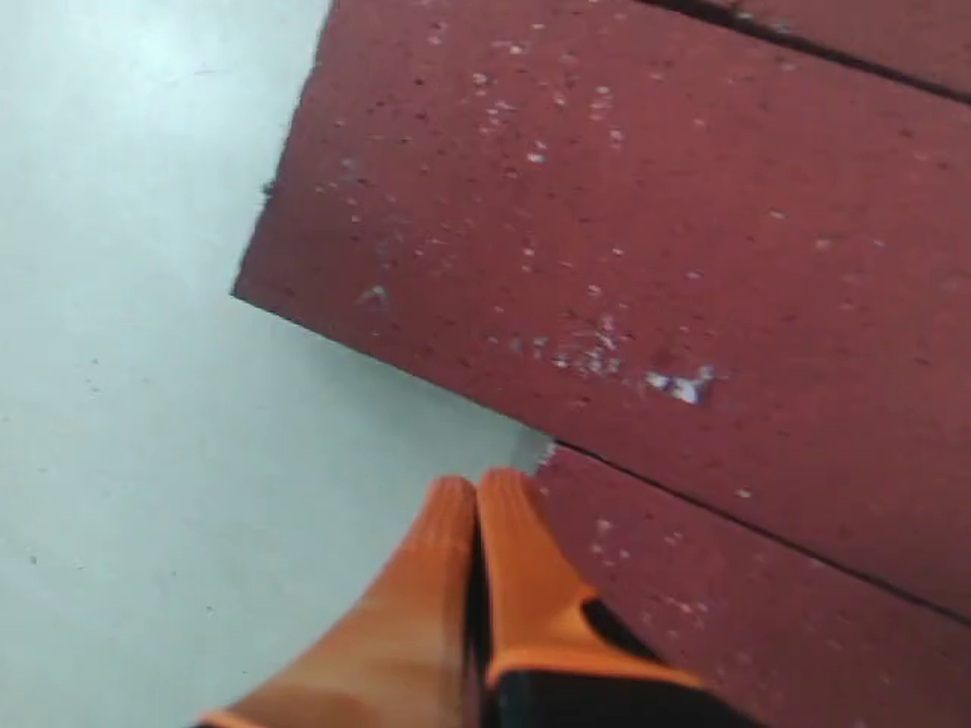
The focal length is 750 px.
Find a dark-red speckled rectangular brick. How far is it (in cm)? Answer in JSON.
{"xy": [562, 208], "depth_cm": 20.9}
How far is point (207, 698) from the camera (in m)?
0.31
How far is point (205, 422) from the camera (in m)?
0.30
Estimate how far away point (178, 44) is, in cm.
28.7
